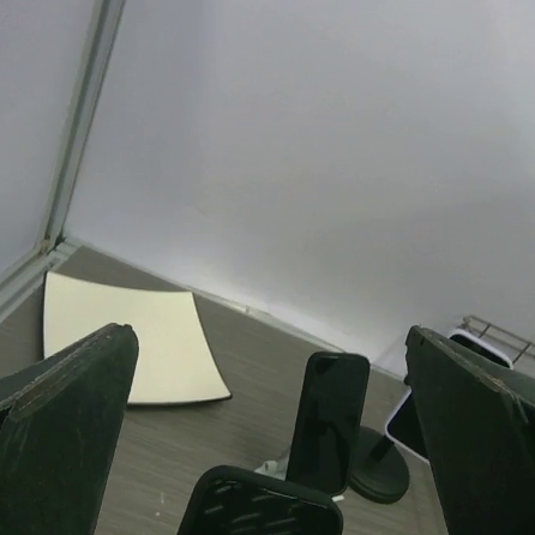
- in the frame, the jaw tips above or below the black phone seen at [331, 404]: above
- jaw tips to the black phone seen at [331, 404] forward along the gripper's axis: 12.2 cm
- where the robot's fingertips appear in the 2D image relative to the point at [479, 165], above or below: below
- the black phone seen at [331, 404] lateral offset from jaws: right by 5.5 cm
